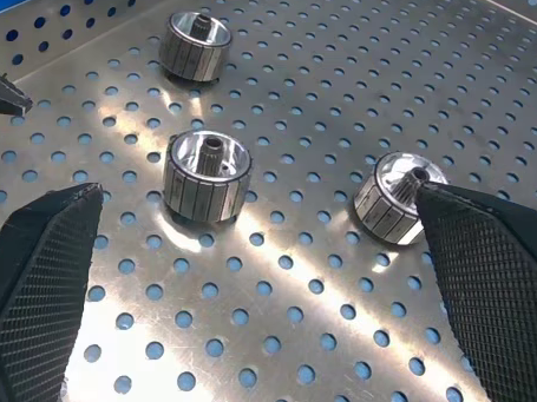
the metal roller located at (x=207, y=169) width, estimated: 3.5 centimeters
